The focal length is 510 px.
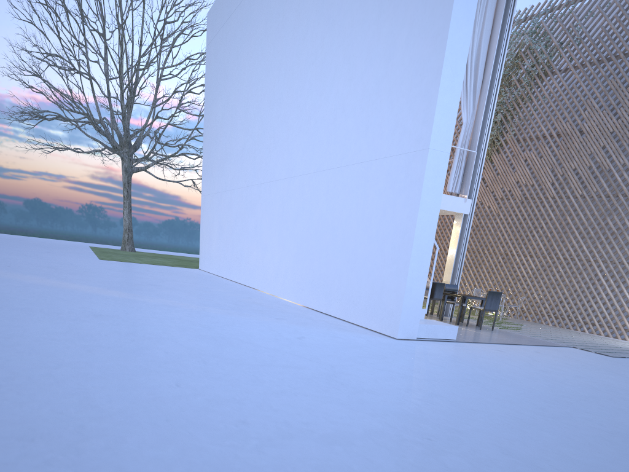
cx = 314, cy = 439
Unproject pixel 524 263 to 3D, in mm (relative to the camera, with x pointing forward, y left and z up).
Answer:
(7536, -3128, 2622)

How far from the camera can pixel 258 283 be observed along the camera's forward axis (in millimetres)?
7167

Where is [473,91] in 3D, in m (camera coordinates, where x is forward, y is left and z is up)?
(5.77, -1.82, 3.96)

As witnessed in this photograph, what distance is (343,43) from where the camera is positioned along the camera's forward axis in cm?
471

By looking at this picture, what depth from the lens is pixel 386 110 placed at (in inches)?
163

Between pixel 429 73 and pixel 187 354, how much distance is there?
2795 mm

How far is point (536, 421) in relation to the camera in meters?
2.25

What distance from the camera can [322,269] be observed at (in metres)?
5.33

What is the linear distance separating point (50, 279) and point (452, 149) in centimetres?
682

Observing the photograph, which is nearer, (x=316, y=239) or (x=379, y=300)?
(x=379, y=300)

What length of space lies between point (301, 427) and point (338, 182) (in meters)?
3.97

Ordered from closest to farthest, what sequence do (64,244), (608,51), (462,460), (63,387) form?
(462,460)
(63,387)
(608,51)
(64,244)

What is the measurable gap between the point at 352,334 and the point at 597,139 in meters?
4.97

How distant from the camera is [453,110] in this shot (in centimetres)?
364

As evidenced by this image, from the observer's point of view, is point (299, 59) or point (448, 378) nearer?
point (448, 378)

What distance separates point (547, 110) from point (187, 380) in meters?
7.40

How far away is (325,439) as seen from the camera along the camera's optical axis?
1.73m

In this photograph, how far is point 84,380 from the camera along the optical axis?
6.76 feet

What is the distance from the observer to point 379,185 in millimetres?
4274

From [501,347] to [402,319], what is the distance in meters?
1.00

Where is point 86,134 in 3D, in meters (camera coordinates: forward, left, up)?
(14.65, 6.61, 8.84)

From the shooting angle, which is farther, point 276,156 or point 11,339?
point 276,156

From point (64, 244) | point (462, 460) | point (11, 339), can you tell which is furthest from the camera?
point (64, 244)
